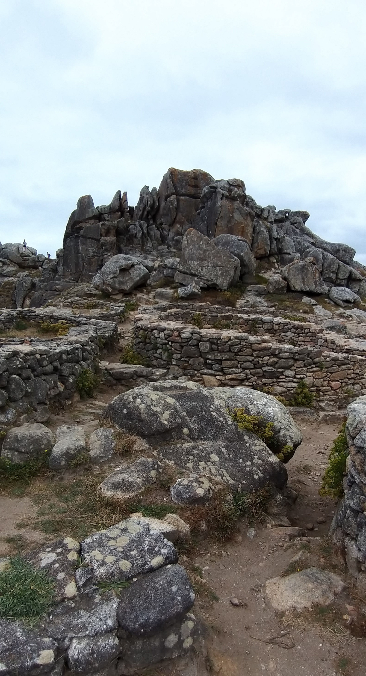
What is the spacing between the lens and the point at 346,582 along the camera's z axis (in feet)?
13.7

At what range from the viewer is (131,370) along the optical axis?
11617 millimetres

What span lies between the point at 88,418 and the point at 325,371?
758cm

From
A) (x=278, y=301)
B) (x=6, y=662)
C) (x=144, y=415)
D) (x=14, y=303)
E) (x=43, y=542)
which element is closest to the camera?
(x=6, y=662)

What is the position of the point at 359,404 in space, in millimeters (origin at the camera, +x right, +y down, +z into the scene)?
(2553, 955, 5316)

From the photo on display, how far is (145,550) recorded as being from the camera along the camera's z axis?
13.0 ft

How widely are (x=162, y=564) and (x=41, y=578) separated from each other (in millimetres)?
1188

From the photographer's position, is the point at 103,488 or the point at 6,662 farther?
the point at 103,488

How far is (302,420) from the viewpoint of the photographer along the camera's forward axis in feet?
34.4

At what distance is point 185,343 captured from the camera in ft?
41.4

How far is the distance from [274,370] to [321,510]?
5.91 meters

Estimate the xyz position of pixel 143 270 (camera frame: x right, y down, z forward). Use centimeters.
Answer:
(-336, -579, 3147)

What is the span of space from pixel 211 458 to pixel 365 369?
777cm

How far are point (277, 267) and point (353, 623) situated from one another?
39.5 meters

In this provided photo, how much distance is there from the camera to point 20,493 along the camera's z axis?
5324 mm

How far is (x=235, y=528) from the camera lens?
5.16 metres

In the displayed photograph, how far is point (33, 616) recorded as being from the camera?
10.4ft

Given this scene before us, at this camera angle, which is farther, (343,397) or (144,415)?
(343,397)

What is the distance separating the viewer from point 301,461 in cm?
801

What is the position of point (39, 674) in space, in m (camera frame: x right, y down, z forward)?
(-1.12, 2.63, 2.88)

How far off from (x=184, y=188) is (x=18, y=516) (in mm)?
44791

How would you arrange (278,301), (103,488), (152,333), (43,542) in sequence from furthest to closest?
(278,301) > (152,333) > (103,488) > (43,542)
